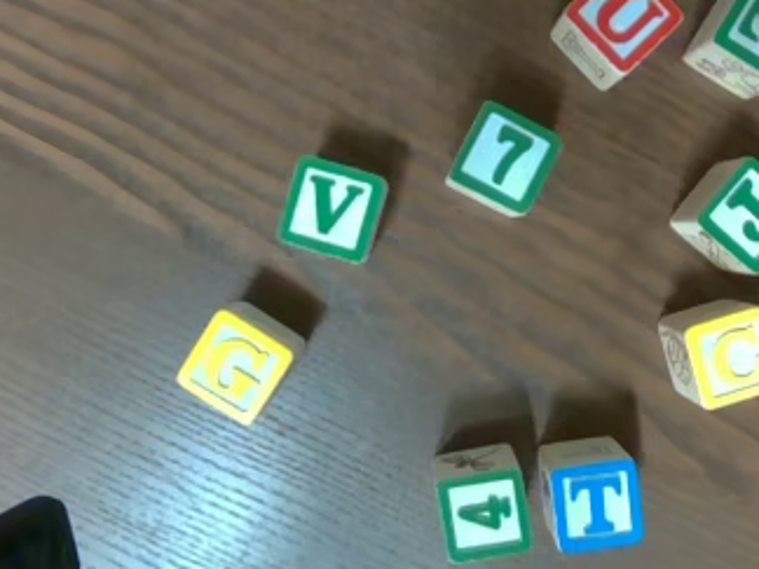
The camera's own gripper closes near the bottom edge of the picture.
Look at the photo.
<question>gap between jaw tips and the B-sided cube at (741, 216)?
[A] 10.8 cm
[B] 5.8 cm
[C] 20.2 cm</question>
<answer>C</answer>
<question>tcp to the yellow cube at (244, 352) along the approach axis, how far
[A] 14.8 cm
[B] 21.1 cm
[C] 10.4 cm
[D] 30.1 cm</question>
<answer>A</answer>
<question>From the jaws, how far left or right is the yellow cube at (244, 352)?
[A] 6.6 cm to the right
[B] 6.6 cm to the left</question>
<answer>B</answer>
